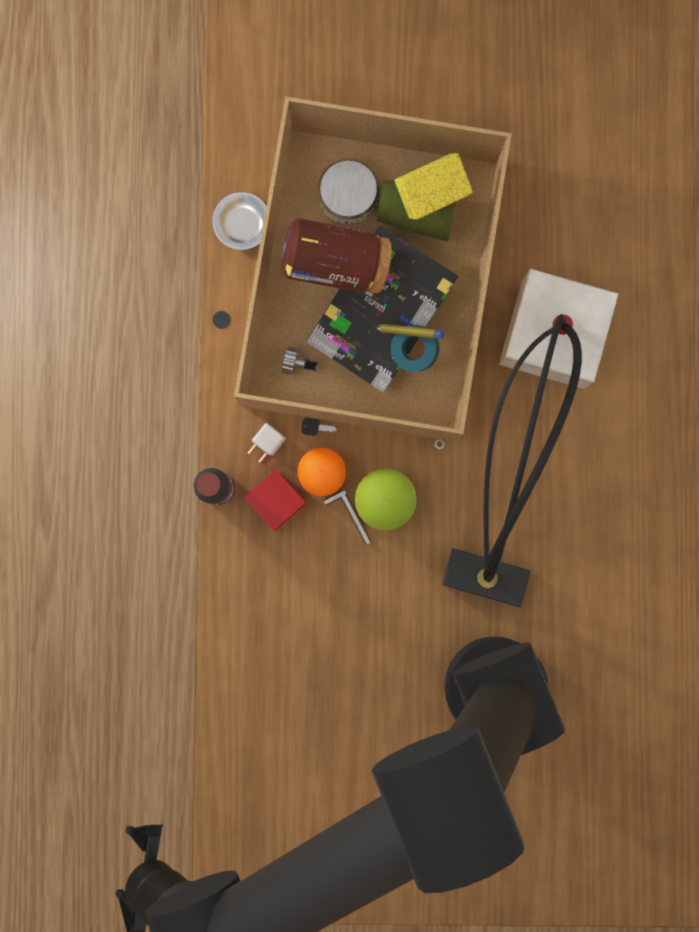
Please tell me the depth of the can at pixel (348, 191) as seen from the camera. about 5.6 ft
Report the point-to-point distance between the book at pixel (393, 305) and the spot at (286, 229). about 0.6 ft
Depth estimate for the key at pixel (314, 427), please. about 5.6 ft
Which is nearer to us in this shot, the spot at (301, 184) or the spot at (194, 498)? the spot at (301, 184)
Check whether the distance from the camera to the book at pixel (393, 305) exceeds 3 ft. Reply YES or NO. YES
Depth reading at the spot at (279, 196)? about 5.6 ft
